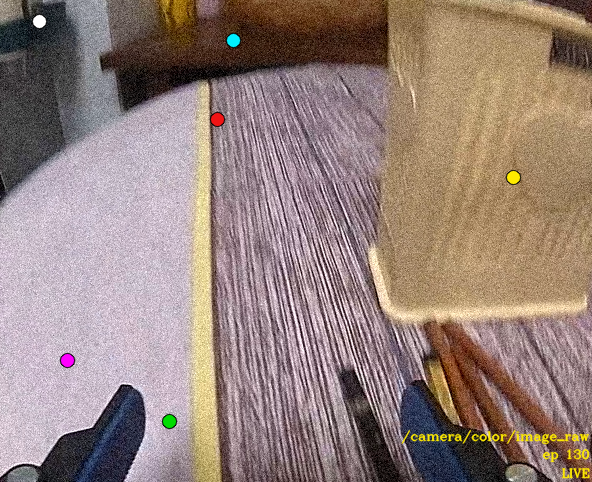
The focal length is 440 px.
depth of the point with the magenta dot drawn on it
187 mm.
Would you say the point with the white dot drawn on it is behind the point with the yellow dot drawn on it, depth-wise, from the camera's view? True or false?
True.
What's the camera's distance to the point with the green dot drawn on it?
166 mm.
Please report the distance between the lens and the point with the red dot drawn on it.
398 mm.
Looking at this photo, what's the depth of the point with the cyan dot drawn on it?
753 mm.
